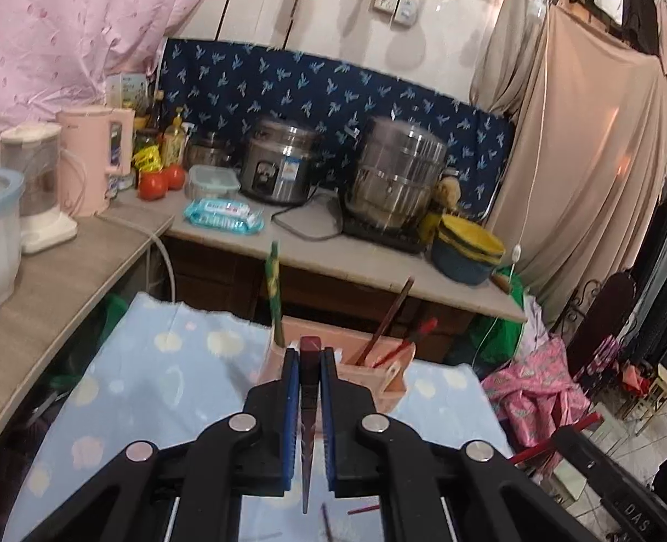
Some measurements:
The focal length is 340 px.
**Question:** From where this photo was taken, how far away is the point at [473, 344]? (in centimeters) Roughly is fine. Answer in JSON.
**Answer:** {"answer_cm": 113}

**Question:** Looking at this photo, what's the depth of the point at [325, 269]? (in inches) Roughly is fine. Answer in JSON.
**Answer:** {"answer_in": 32}

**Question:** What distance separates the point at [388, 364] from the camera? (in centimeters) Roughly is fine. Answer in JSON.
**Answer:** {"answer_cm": 45}

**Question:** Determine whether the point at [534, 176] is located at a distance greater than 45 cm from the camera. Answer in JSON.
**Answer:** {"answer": true}

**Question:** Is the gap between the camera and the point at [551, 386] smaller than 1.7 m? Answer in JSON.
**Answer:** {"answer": true}

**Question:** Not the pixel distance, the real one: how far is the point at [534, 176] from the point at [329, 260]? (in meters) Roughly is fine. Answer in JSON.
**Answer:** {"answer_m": 0.90}

